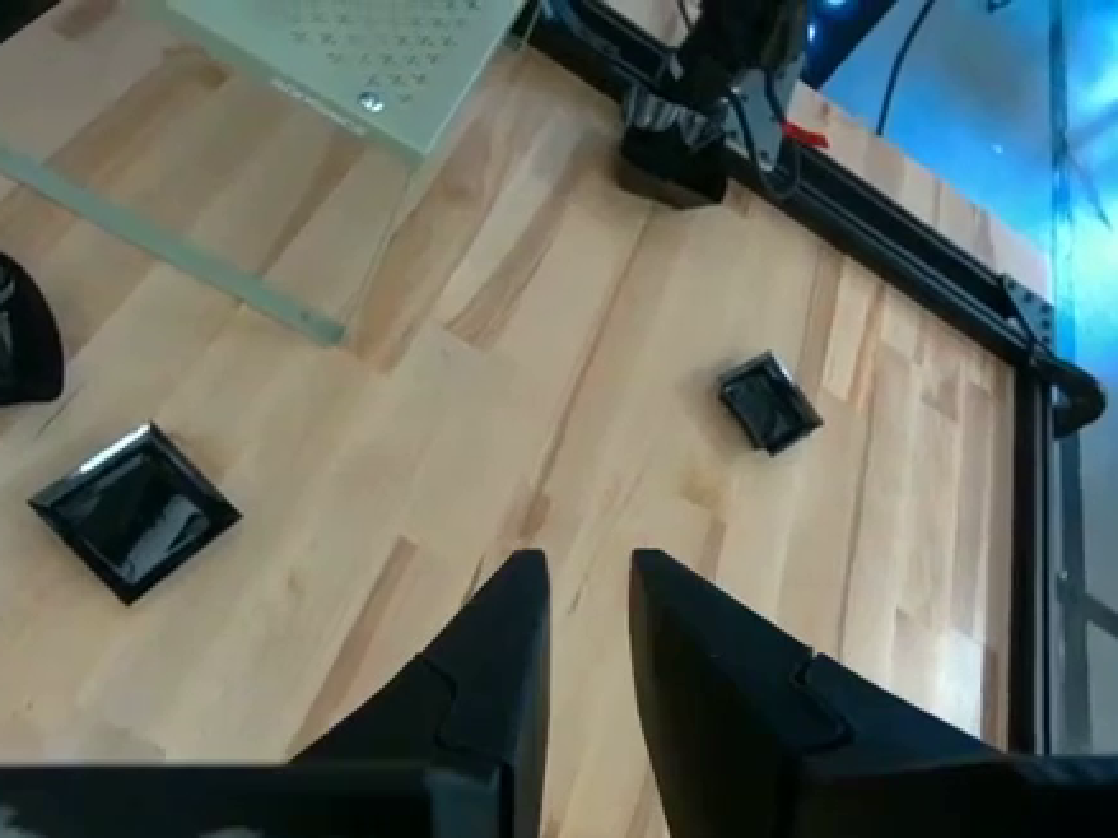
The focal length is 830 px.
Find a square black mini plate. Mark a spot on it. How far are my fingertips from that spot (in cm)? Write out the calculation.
Where the fingertips would meet: pixel (607, 594), depth ≈ 10.9 cm
Square black mini plate: pixel (133, 510), depth ≈ 36.1 cm
Ahead = object depth - fingertip depth = 36.1 - 10.9 = 25.2 cm
Right of the fingertips ≈ -18.3 cm
Down from the fingertips ≈ 0.7 cm
Straight-line distance = √(ahead² + right² + down²) = √(25.2² + (-18.3)² + 0.7²) = 31.2 cm
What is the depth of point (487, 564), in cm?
43.3
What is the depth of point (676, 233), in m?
0.61
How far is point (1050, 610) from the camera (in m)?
0.57
